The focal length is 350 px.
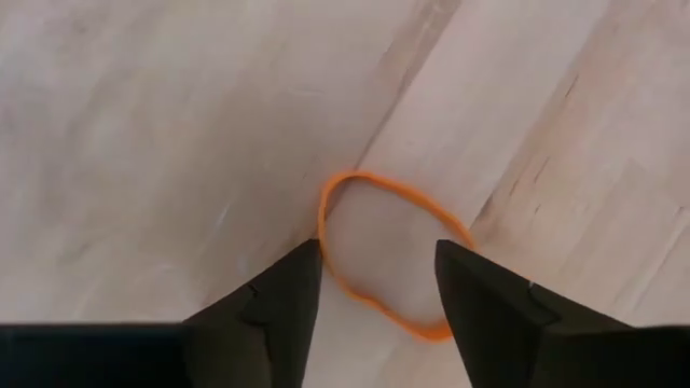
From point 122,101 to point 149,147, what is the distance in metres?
0.01

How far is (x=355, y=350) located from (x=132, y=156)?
8.4cm

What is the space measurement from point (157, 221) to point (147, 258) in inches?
0.40

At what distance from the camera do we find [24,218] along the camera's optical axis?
8.3cm

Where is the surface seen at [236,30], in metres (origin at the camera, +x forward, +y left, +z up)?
(0.086, 0.028, 0.041)

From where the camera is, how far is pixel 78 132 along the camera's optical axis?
0.08m

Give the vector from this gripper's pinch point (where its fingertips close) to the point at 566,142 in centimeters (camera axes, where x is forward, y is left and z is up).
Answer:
(0.2, -6.1, 3.7)

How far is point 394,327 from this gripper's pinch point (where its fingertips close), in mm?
22

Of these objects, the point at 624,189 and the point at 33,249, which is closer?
the point at 33,249

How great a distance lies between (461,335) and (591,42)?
0.321 ft

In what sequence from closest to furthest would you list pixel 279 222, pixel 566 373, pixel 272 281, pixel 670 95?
pixel 566 373 < pixel 272 281 < pixel 279 222 < pixel 670 95

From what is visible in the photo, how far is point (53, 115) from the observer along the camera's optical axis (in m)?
0.08

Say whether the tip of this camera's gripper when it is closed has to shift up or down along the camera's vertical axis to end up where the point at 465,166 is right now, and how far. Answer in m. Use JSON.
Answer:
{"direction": "up", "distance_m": 0.028}

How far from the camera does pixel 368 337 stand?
0.11 metres

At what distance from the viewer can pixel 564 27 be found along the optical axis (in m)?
0.10

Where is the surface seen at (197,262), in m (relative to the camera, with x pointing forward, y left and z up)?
(0.094, 0.040, -0.018)

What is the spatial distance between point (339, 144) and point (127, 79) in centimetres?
5.4

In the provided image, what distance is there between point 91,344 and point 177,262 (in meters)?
0.06

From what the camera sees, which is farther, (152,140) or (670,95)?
(670,95)

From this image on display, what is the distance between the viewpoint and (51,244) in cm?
8.5

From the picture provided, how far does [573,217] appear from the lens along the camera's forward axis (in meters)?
0.12

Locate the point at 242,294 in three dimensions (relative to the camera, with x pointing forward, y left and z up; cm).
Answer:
(7.0, 2.1, -1.9)

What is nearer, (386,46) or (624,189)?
(386,46)

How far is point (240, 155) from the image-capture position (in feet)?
0.30

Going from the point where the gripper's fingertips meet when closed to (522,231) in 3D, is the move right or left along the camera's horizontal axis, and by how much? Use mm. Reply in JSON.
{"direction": "right", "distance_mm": 47}

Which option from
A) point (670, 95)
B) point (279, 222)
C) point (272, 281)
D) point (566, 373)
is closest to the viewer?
point (566, 373)

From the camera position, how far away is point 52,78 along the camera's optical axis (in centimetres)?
7.9
